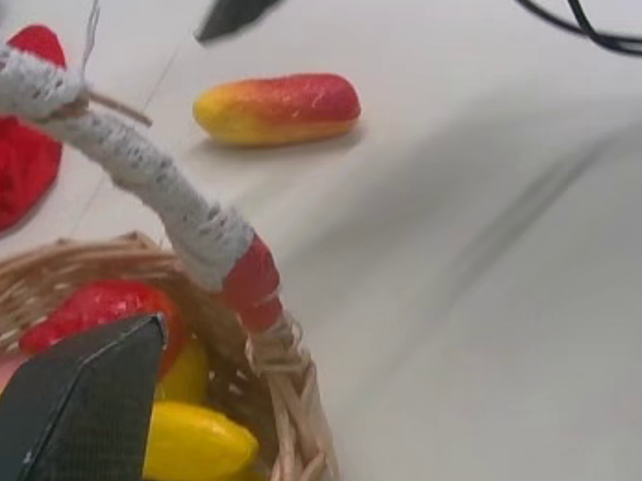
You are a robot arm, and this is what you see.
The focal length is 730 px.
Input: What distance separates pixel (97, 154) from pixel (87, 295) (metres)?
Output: It's about 0.14 metres.
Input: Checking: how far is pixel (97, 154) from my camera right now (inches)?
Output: About 7 inches from the camera.
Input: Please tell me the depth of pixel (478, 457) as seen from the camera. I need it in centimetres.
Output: Looks like 31 centimetres.
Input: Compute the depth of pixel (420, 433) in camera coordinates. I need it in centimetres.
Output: The depth is 33 centimetres.
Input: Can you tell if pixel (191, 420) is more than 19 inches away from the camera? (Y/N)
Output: N
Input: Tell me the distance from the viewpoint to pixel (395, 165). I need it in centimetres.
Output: Around 47 centimetres.
